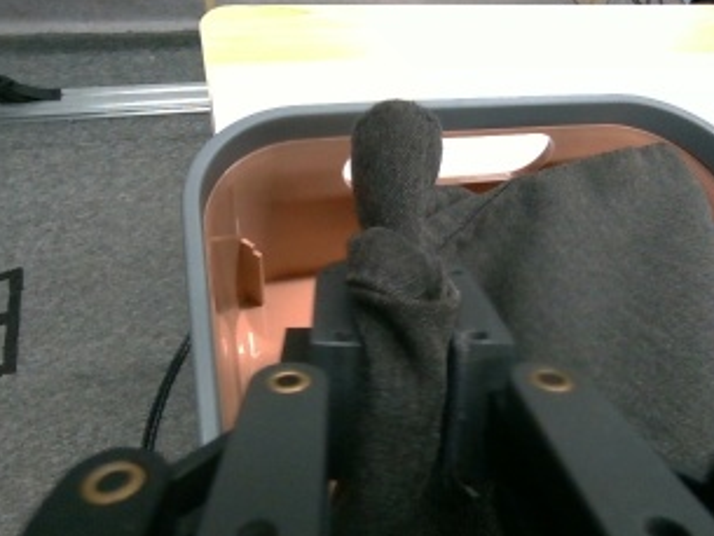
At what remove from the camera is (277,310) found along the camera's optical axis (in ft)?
0.715

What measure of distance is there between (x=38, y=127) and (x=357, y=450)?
1.201 meters

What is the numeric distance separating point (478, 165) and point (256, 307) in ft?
0.362

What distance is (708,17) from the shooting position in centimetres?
46.0

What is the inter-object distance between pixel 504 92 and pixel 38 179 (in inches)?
37.70

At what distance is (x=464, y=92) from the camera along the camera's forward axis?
0.322 metres

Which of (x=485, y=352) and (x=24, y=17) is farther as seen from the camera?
(x=24, y=17)

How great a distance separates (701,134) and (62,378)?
0.866 meters

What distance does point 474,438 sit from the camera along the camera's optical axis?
0.080 meters

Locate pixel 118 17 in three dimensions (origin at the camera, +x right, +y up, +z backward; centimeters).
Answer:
(-58.6, 61.5, -122.0)

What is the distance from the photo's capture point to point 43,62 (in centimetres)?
112.0

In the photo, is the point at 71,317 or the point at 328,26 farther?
the point at 71,317

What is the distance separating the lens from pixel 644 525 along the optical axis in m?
0.051

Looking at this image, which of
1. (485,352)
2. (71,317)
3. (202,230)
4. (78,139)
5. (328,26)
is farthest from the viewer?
(78,139)

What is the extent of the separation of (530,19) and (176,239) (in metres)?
0.726

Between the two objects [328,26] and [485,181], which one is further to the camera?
[328,26]

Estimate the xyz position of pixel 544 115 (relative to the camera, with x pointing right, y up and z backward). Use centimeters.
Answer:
(6.8, 5.6, -18.8)

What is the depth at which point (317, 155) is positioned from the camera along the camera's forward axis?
0.174 m

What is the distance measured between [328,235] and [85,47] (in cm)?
124.8

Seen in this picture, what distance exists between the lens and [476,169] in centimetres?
21.1

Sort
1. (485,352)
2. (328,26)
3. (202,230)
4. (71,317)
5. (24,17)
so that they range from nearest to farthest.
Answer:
(485,352) → (202,230) → (328,26) → (71,317) → (24,17)

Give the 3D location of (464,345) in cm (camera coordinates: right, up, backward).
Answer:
(1.7, -1.2, -7.9)

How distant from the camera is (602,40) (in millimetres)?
412
